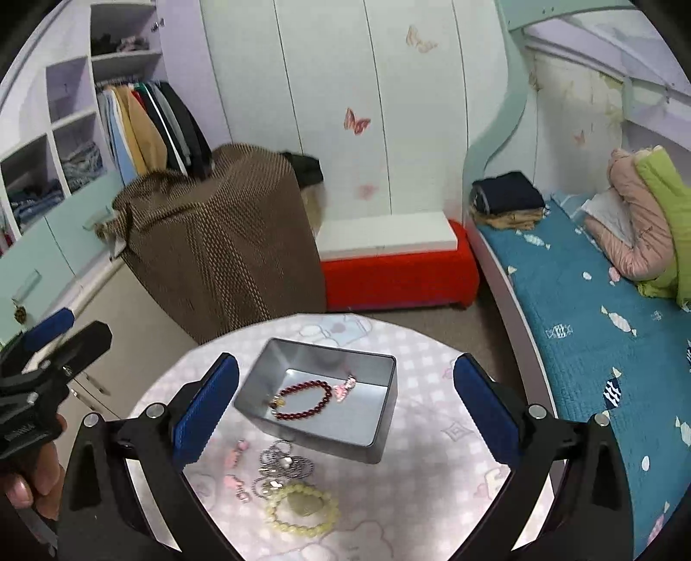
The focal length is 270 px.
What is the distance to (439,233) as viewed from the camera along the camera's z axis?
3.613 feet

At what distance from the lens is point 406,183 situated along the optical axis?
1212 millimetres

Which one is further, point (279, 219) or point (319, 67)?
point (319, 67)

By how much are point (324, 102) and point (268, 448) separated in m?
1.243

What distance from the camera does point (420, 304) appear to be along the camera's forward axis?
4.022 feet

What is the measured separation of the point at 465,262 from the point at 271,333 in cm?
91.8

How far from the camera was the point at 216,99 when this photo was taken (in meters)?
0.942

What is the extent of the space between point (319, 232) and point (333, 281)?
0.900 ft

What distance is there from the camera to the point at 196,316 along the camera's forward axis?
862 millimetres

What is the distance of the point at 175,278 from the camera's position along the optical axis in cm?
73.8

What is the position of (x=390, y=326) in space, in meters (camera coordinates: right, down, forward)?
(0.061, 0.061, 0.357)

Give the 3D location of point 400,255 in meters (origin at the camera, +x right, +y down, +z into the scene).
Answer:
(0.231, -0.108, 1.096)

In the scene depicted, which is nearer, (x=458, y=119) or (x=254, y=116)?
(x=458, y=119)

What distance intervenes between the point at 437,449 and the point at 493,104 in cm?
132.4

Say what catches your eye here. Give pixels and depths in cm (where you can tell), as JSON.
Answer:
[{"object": "grey metal tray", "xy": [385, 427]}, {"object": "round table", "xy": [432, 436], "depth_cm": 22.9}, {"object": "grey tin", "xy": [255, 380], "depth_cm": 26.2}, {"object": "tangled silver chain", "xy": [283, 468]}, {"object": "red bead bracelet", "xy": [302, 399]}, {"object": "pale yellow bead bracelet", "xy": [302, 509]}]

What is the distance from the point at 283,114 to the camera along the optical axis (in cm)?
104.2

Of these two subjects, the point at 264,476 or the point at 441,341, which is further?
the point at 441,341

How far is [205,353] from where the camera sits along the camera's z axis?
37.2 centimetres
